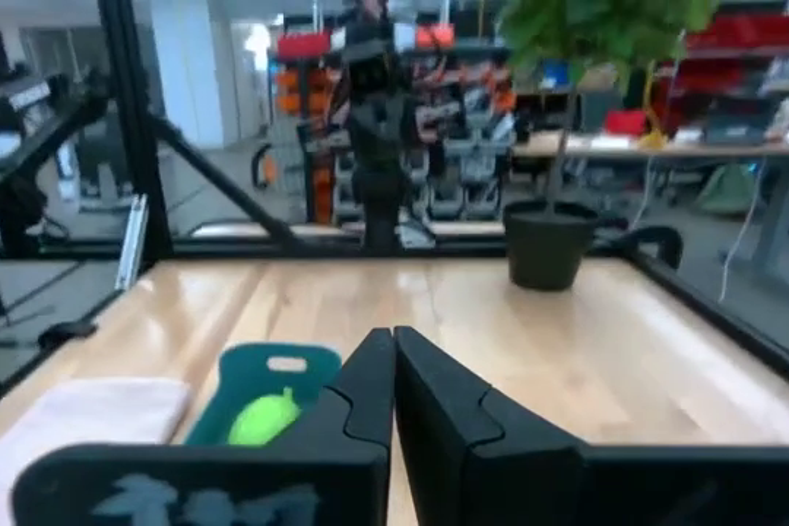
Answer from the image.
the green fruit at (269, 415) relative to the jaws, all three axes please 63 millimeters to the left / 160 millimeters down / 178 millimeters forward
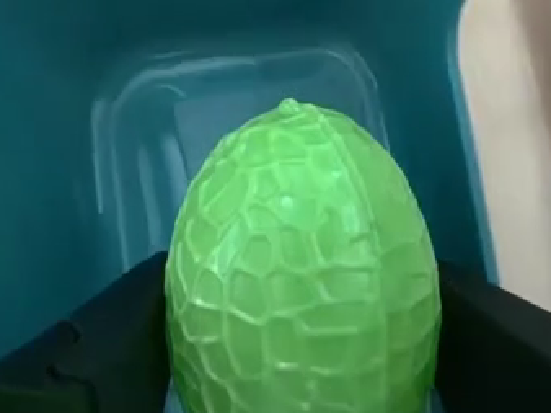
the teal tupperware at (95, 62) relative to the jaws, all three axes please 52 millimeters to the left / 40 millimeters up / 42 millimeters forward
